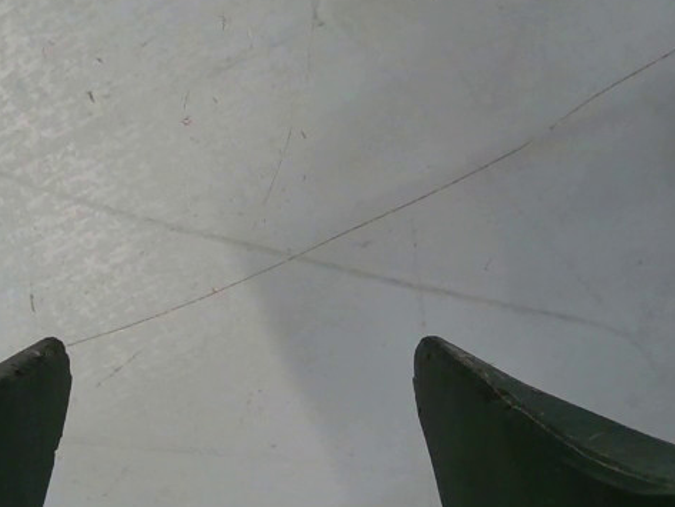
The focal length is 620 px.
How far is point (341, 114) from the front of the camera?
19.2 centimetres

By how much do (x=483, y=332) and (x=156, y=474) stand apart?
0.419 ft

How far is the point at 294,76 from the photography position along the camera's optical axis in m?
0.190

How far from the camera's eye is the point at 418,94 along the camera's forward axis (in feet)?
0.625

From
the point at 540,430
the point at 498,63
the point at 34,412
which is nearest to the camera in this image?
the point at 540,430

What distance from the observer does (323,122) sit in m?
0.192

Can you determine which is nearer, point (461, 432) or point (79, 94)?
point (461, 432)

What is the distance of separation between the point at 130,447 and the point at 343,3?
0.168 metres

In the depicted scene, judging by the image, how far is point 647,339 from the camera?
205 mm

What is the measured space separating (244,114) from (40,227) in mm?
81

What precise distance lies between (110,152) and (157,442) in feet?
0.346

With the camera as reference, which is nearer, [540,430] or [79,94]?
[540,430]

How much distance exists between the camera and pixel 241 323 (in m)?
0.206

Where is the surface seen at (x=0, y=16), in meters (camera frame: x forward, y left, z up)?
(0.186, 0.108, 0.077)

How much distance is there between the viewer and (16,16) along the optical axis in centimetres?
18.6

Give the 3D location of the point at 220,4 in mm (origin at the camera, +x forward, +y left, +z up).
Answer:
(185, 36, 75)

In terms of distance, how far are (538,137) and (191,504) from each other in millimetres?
173

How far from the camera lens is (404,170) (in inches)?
7.68

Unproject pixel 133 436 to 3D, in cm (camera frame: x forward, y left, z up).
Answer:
(21.6, 7.5, -6.8)

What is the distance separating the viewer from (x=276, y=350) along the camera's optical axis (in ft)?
0.683

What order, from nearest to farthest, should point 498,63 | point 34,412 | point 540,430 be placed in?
point 540,430 < point 34,412 < point 498,63

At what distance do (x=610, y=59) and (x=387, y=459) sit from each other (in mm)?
142
